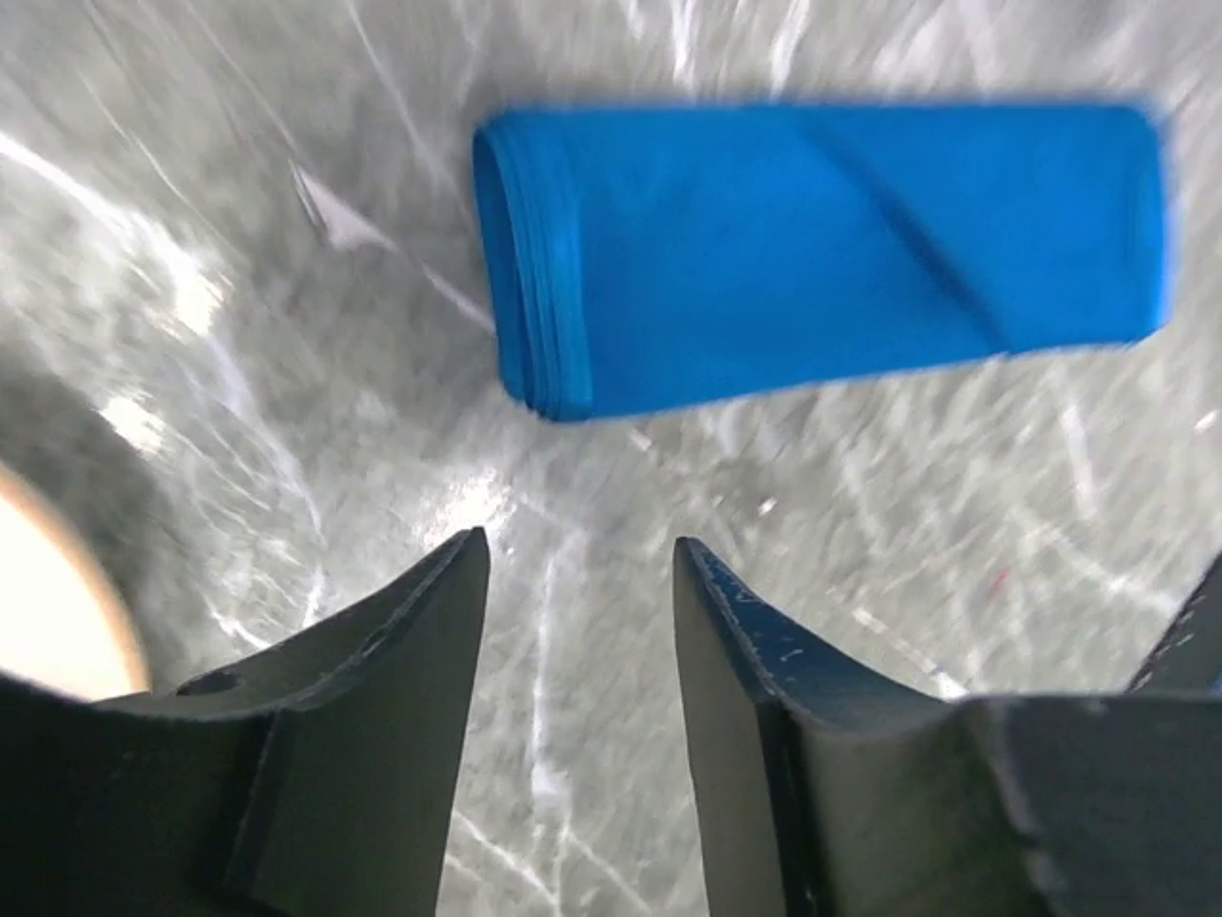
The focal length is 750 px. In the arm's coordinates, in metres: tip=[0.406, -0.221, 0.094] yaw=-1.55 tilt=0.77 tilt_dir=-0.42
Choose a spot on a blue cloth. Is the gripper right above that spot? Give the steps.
Blue cloth: pixel (684, 256)
Spot straight below the gripper: (490, 472)
Error right in the picture ~ 0.047 m
Error up in the picture ~ 0.061 m
Picture right, in the arm's axes = (cos(yaw), sin(yaw)) = (cos(-1.55), sin(-1.55)) = (0.021, -1.000)
Picture up, in the arm's axes = (-sin(yaw), cos(yaw)) = (1.000, 0.021)
Move = error right * picture right + error up * picture up = 0.047 * (0.021, -1.000) + 0.061 * (1.000, 0.021) = (0.062, -0.046) m
Target = tip + move = (0.406, -0.221) + (0.062, -0.046) = (0.468, -0.267) m
Distance to move = sqrt(0.062**2 + (-0.046)**2) = 0.077 m
Lined up (within 0.02 m)? 0.077 >= 0.02, so no
